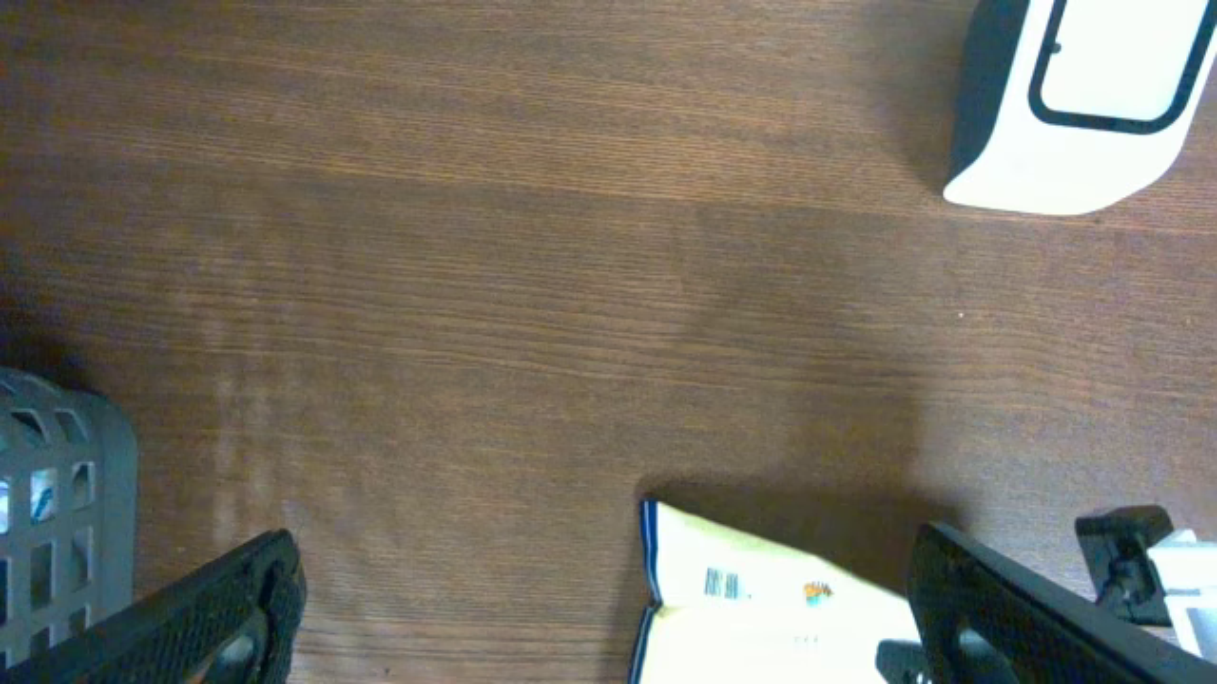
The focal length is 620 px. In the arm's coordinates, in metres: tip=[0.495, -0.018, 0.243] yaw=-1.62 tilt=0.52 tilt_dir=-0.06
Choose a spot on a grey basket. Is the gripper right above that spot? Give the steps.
Grey basket: pixel (65, 430)
Going straight down, the gripper lands at: (603, 433)
Error right in the image ≈ -0.256 m
Error up in the image ≈ 0.001 m
Image right, in the arm's axes = (cos(yaw), sin(yaw)) = (cos(-1.62), sin(-1.62)) = (-0.049, -0.999)
Image up, in the arm's axes = (-sin(yaw), cos(yaw)) = (0.999, -0.049)
Move = error right × image right + error up × image up = -0.256 × (-0.049, -0.999) + 0.001 × (0.999, -0.049) = (0.014, 0.256) m
New position = tip + move = (0.495, -0.018) + (0.014, 0.256) = (0.509, 0.238) m
Distance to move = √(0.014² + 0.256²) = 0.256 m
Lined up (within 0.02 m)? 0.256 ≥ 0.02, so no
